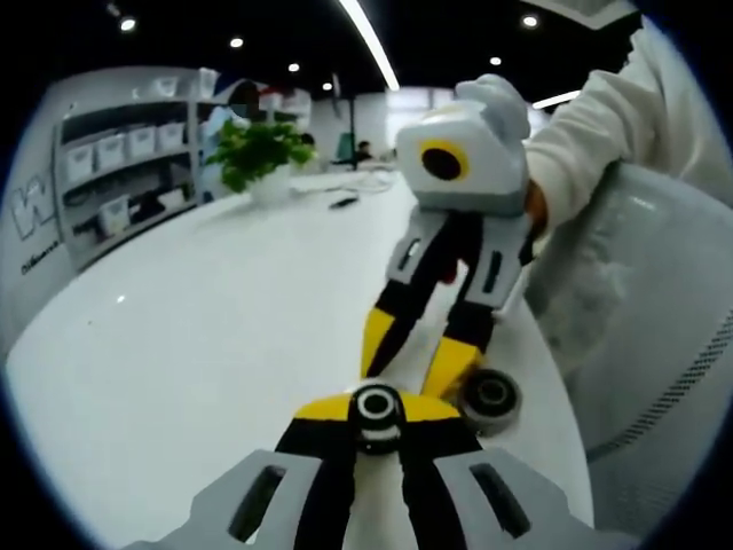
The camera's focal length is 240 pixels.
Prompt: When you look at this picture and think about how far things are from the camera, which would you say is nearer, the surface at column 391, row 426 or the surface at column 323, row 389? Return JSON.
Response: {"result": "surface at column 391, row 426"}

Prompt: When you look at this picture and think about how far things are from the camera, which would you say is nearer, the surface at column 194, row 358 or the surface at column 186, row 195? Return JSON.
Response: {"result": "surface at column 194, row 358"}

Prompt: When you look at this picture and think about how far things are from the camera, which would you say is nearer, the surface at column 491, row 400 or the surface at column 339, row 110? Return JSON.
Response: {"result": "surface at column 491, row 400"}

Prompt: Using depth, how far is the surface at column 391, row 426 from the surface at column 194, row 358, in inches? Round it. Return JSON.
Response: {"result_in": 7}

Prompt: Depth to the surface at column 255, row 169, please. Give it in inches. Round it. Return JSON.
Response: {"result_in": 24}

